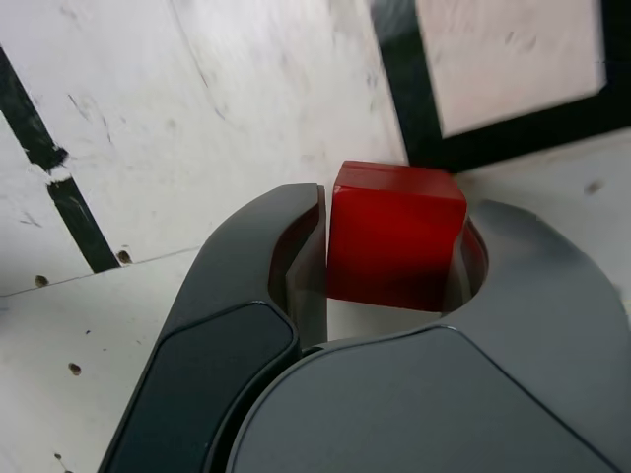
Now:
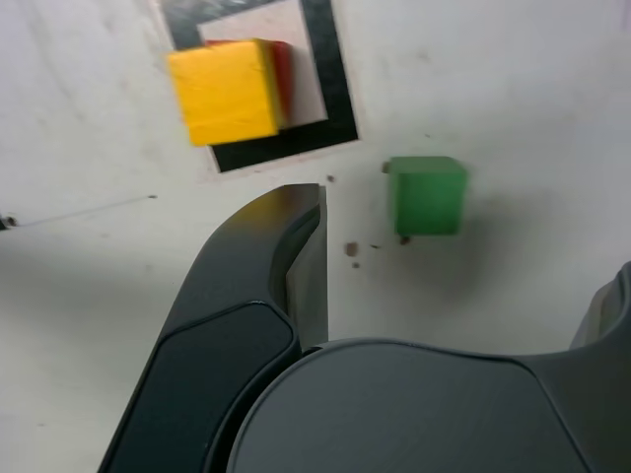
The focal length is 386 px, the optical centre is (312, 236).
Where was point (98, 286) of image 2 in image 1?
hidden
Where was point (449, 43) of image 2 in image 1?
out of view
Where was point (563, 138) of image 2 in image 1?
out of view
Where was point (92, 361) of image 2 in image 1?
hidden
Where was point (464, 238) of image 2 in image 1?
out of view
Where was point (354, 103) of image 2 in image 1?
out of view
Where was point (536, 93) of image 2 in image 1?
out of view
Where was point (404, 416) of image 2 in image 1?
on the gripper
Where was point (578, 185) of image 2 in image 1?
out of view
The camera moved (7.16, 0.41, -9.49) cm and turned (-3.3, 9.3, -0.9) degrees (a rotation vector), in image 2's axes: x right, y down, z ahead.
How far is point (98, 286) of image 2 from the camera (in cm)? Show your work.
In image 1: hidden, so can't triangulate
Estimated depth ≈ 30.4 cm
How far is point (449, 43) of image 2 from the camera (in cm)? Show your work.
In image 1: out of view, so can't triangulate
Estimated depth ≈ 21.7 cm
